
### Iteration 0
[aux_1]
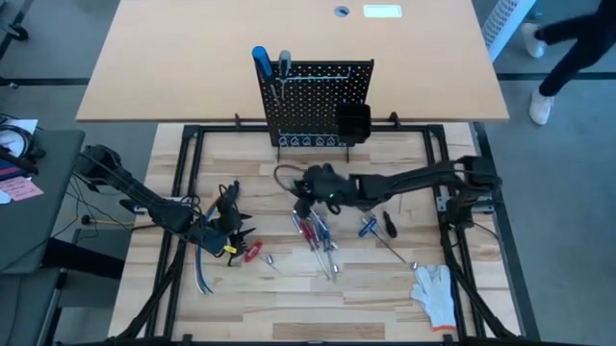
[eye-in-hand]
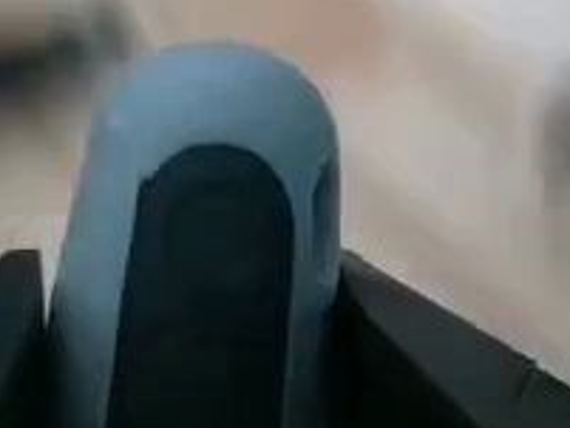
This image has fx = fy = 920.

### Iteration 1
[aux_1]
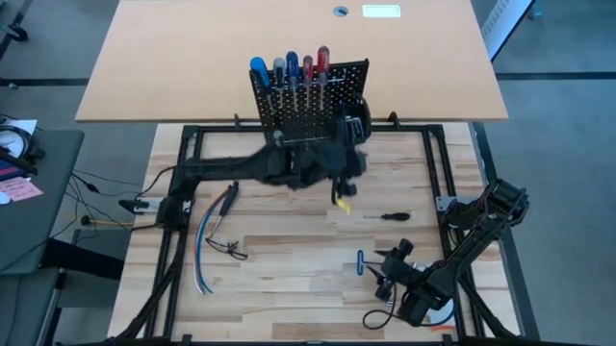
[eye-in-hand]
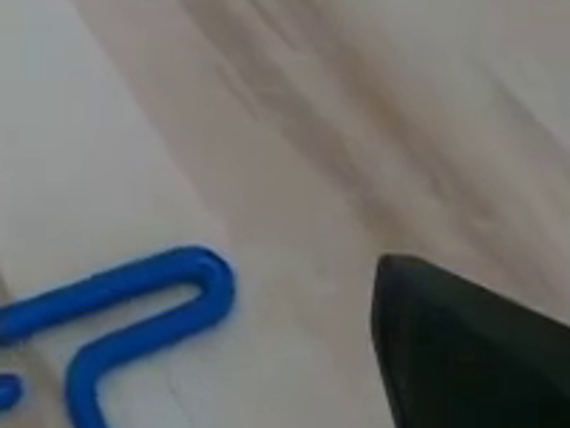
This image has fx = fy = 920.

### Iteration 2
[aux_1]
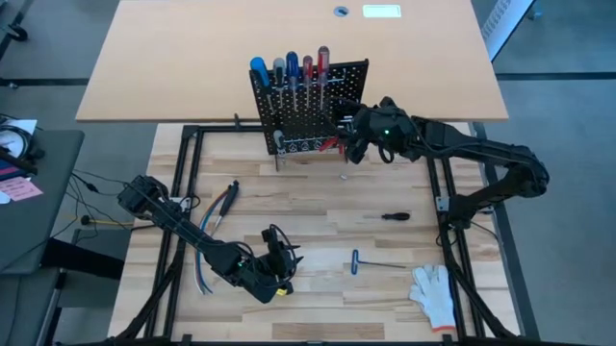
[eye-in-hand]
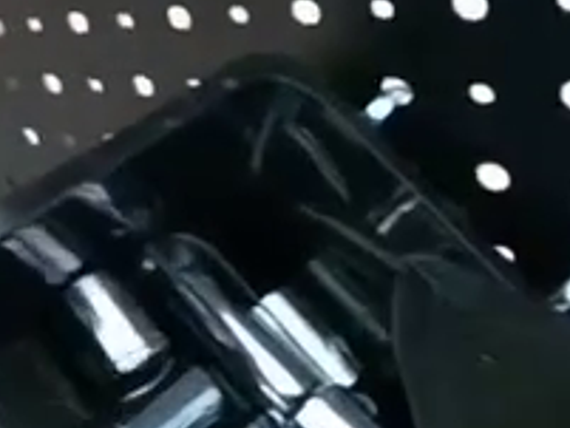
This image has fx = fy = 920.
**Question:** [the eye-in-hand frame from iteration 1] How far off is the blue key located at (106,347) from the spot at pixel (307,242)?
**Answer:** 52 mm

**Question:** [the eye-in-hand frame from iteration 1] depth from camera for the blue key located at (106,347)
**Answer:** 171 mm

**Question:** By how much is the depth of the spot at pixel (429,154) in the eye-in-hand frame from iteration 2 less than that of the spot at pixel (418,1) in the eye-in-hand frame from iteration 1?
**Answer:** 55 mm

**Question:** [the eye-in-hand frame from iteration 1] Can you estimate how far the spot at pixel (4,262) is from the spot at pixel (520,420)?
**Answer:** 120 mm

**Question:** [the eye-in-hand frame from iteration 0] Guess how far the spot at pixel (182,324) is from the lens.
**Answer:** 84 mm

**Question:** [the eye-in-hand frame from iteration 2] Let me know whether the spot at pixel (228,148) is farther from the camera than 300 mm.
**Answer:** No

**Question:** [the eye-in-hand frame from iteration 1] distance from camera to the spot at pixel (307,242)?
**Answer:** 201 mm

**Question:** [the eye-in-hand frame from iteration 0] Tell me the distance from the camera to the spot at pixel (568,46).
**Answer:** 364 mm

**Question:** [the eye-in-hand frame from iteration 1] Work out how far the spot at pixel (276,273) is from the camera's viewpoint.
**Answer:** 195 mm

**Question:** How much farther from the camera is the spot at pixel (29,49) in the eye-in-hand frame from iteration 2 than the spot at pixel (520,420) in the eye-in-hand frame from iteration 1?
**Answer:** 168 mm

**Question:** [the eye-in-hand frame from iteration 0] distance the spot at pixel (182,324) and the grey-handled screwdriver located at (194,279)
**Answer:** 4 mm

